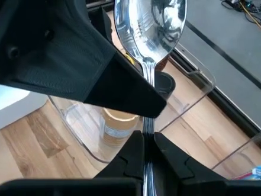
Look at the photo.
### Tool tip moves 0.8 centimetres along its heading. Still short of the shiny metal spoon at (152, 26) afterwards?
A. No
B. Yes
B

